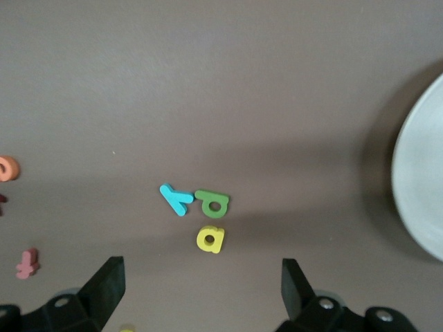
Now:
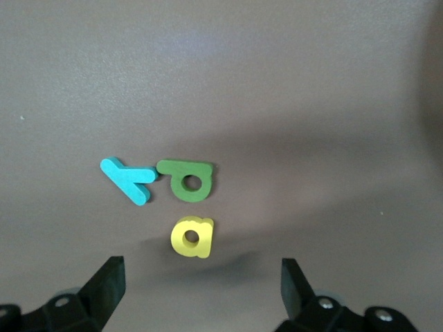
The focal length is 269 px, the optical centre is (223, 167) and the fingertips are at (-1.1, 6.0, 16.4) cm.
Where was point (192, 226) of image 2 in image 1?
[211, 232]
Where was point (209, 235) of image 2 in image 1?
[221, 239]
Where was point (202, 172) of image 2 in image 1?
[222, 201]
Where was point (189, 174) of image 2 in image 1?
[214, 201]
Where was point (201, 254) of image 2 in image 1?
[214, 250]
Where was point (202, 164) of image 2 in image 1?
[223, 196]
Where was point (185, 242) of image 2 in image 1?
[205, 242]
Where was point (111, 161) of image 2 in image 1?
[167, 187]
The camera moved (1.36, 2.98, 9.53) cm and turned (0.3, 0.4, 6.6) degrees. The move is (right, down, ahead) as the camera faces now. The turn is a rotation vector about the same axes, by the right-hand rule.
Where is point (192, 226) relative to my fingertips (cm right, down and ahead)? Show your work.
Same point in image 1: (211, 232)
Lens distortion: small
Without the rotation = (211, 232) rotated by (-0.3, -0.4, -6.6) degrees = (217, 235)
Parallax in x = 217 - 192 = 25 px
Pixels from centre = 217 - 223 = -6 px
Depth = (focal length * move right - pixels from centre * move ahead) / parallax = (269 * 1.36 - (-6) * 9.53) / 25 = (365.84 - (-57.18)) / 25 = 423.02 / 25 = 16.9 cm
Right of the camera = (x - centre x) * depth / focal length = (192 - 223) * 16.9 / 269 = -1.9 cm
Down from the camera = (y - centre y) * depth / focal length = (226 - 167) * 16.9 / 269 = 3.7 cm
From the fingertips = (right, down, depth) - fingertips = (-1.9, 3.7, 16.9) - (-1.1, 6.0, 16.4) = (-0.8, -2.3, 0.5) cm
Would the fingertips close on that exact spot? no
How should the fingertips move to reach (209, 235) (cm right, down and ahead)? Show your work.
Same point in image 1: (221, 239)
Lens distortion: small
Without the rotation = (221, 239) rotated by (-0.3, -0.4, -6.6) degrees = (228, 240)
Parallax in x = 228 - 209 = 19 px
Pixels from centre = 228 - 223 = 5 px
Depth = (focal length * move right - pixels from centre * move ahead) / parallax = (269 * 1.36 - 5 * 9.53) / 19 = (365.84 - 47.65) / 19 = 318.19 / 19 = 16.7 cm
Right of the camera = (x - centre x) * depth / focal length = (209 - 223) * 16.7 / 269 = -0.9 cm
Down from the camera = (y - centre y) * depth / focal length = (235 - 167) * 16.7 / 269 = 4.2 cm
From the fingertips = (right, down, depth) - fingertips = (-0.9, 4.2, 16.7) - (-1.1, 6.0, 16.4) = (0.2, -1.8, 0.3) cm
Would the fingertips close on that exact spot? maybe
